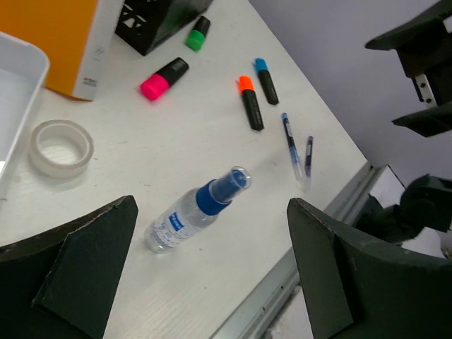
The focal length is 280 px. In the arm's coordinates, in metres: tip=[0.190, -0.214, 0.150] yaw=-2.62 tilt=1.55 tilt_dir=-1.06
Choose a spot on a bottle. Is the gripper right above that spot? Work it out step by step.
Bottle: pixel (195, 211)
Spot straight below the gripper: (125, 270)
Offset right in the image ≈ 0.017 m
Offset up in the image ≈ 0.023 m
Image right, in the arm's axes = (cos(yaw), sin(yaw)) = (cos(-2.62), sin(-2.62)) = (-0.867, -0.498)
Image up, in the arm's axes = (-sin(yaw), cos(yaw)) = (0.498, -0.867)
Move = offset right × image right + offset up × image up = 0.017 × (-0.867, -0.498) + 0.023 × (0.498, -0.867) = (-0.003, -0.028) m
Goal = tip + move = (0.190, -0.214) + (-0.003, -0.028) = (0.187, -0.242) m
Length of the move = √((-0.003)² + (-0.028)²) = 0.028 m
Lined up (within 0.02 m)? 0.028 ≥ 0.02, so no
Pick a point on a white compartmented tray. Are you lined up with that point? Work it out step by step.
White compartmented tray: pixel (24, 63)
Spot straight below the gripper: (125, 270)
Offset right in the image ≈ -0.139 m
Offset up in the image ≈ 0.148 m
Image right, in the arm's axes = (cos(yaw), sin(yaw)) = (cos(-2.62), sin(-2.62)) = (-0.867, -0.498)
Image up, in the arm's axes = (-sin(yaw), cos(yaw)) = (0.498, -0.867)
Move = offset right × image right + offset up × image up = -0.139 × (-0.867, -0.498) + 0.148 × (0.498, -0.867) = (0.194, -0.059) m
Goal = tip + move = (0.190, -0.214) + (0.194, -0.059) = (0.384, -0.273) m
Length of the move = √(0.194² + (-0.059)²) = 0.203 m
Lined up (within 0.02 m)? 0.203 ≥ 0.02, so no
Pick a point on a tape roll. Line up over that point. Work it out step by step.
Tape roll: pixel (66, 130)
Spot straight below the gripper: (125, 270)
Offset right in the image ≈ -0.086 m
Offset up in the image ≈ 0.107 m
Image right, in the arm's axes = (cos(yaw), sin(yaw)) = (cos(-2.62), sin(-2.62)) = (-0.867, -0.498)
Image up, in the arm's axes = (-sin(yaw), cos(yaw)) = (0.498, -0.867)
Move = offset right × image right + offset up × image up = -0.086 × (-0.867, -0.498) + 0.107 × (0.498, -0.867) = (0.128, -0.050) m
Goal = tip + move = (0.190, -0.214) + (0.128, -0.050) = (0.318, -0.264) m
Length of the move = √(0.128² + (-0.050)²) = 0.137 m
Lined up already (within 0.02 m)? 0.137 ≥ 0.02, so no
